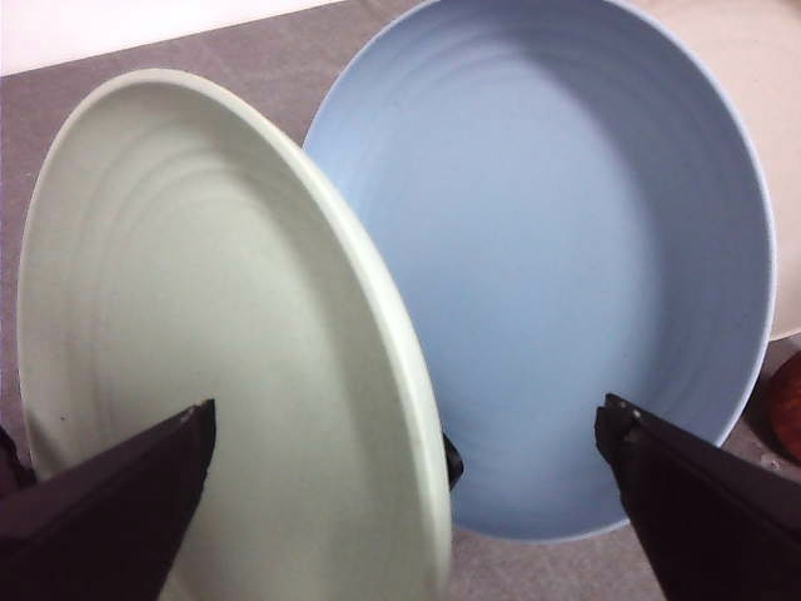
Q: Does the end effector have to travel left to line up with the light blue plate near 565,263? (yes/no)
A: No.
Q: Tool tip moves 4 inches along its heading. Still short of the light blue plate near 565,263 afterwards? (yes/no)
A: No.
